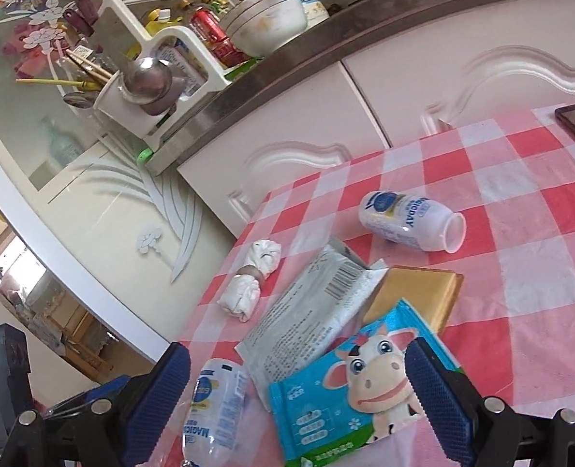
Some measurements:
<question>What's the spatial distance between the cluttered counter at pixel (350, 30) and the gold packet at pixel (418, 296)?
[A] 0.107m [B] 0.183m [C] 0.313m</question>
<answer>C</answer>
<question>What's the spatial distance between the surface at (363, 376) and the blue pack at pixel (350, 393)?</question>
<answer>0.013m.</answer>
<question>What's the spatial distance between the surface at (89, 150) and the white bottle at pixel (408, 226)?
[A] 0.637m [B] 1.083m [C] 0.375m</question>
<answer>A</answer>
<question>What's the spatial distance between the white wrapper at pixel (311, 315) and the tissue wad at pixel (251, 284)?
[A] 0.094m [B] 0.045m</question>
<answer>A</answer>
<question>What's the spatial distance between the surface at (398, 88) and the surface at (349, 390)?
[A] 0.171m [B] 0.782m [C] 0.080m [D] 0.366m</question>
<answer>D</answer>
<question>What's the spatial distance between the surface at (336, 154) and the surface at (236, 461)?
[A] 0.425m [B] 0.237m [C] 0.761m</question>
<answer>A</answer>
